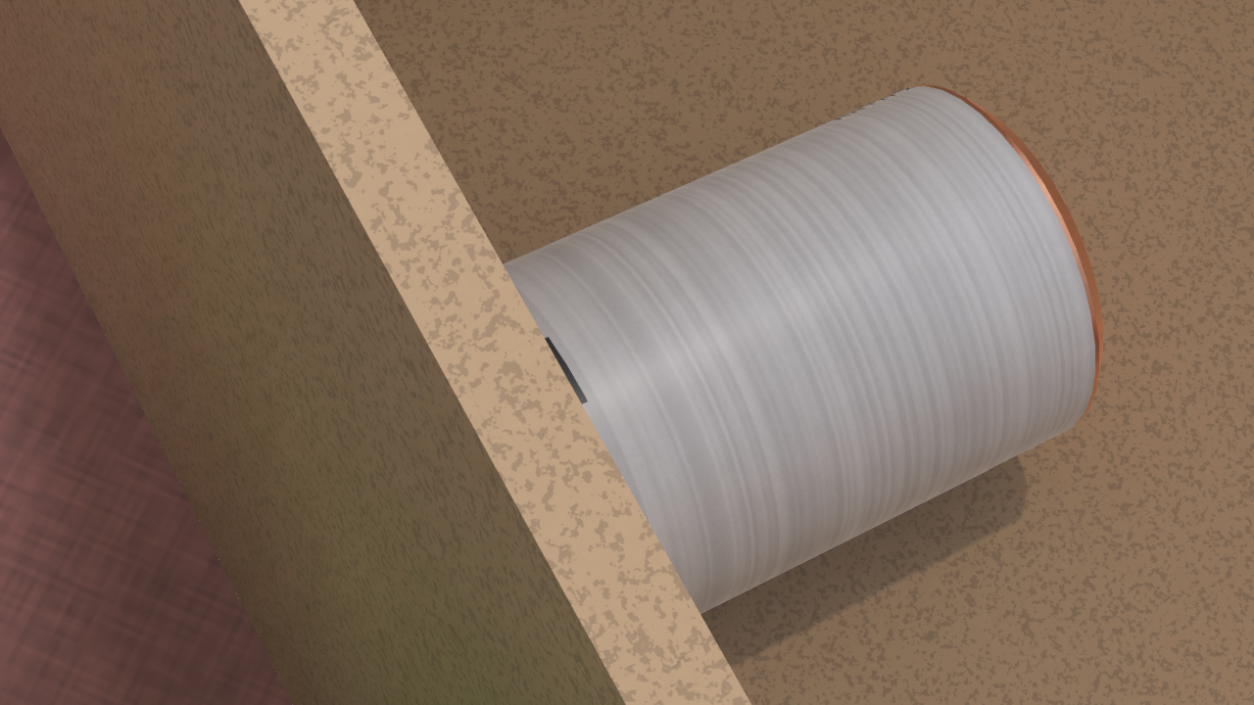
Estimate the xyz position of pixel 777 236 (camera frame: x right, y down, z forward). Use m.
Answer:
(0.027, -0.021, 0.440)

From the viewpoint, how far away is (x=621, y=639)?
25.6 centimetres

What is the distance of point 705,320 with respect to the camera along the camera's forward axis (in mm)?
430

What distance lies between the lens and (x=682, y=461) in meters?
0.425

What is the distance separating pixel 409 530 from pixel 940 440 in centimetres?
16.0

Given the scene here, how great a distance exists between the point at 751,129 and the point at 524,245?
5.8 cm

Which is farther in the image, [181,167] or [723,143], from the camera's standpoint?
[723,143]

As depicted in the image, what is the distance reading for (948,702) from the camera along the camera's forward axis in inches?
19.21

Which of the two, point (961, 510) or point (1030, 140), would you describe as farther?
point (1030, 140)

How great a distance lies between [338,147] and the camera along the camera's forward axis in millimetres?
273

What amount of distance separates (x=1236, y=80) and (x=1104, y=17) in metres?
0.033

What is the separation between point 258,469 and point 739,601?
127mm

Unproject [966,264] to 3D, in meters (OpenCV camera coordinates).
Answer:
(0.061, -0.016, 0.443)

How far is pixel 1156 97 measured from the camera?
550mm

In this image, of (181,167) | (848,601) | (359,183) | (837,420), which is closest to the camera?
(359,183)

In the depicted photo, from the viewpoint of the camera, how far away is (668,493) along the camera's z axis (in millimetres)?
424

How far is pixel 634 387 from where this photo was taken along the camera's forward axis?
1.389 ft

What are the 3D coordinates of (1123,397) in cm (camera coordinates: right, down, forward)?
(10.4, 0.9, 52.0)

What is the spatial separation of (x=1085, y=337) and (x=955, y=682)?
7.9 centimetres

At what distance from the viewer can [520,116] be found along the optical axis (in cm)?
52.5

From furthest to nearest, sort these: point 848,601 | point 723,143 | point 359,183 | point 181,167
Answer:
1. point 723,143
2. point 848,601
3. point 181,167
4. point 359,183

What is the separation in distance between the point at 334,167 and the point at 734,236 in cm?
17.6

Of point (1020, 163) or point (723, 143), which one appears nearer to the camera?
point (1020, 163)
